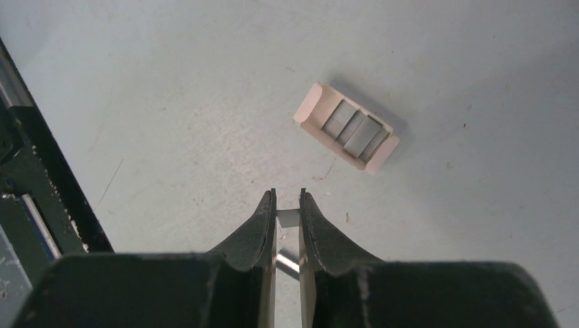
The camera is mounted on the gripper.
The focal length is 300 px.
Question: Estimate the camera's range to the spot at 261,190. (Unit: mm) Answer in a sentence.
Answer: The depth is 236 mm.

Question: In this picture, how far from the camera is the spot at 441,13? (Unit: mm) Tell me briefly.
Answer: Depth: 175 mm.

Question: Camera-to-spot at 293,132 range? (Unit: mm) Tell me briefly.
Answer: 219 mm, roughly.

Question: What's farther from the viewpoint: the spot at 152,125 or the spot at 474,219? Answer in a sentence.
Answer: The spot at 152,125 is deeper.

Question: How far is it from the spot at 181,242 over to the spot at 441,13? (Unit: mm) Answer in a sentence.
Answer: My estimate is 272 mm.

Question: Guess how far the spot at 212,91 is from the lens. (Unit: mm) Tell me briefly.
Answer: Approximately 237 mm.

